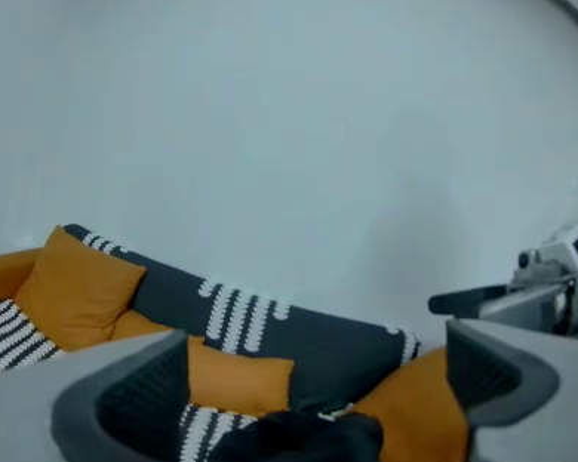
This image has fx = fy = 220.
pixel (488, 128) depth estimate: 0.632 metres
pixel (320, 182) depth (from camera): 0.729 metres
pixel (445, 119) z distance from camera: 0.655 metres
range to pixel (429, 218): 0.695 metres
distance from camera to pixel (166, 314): 0.708 metres
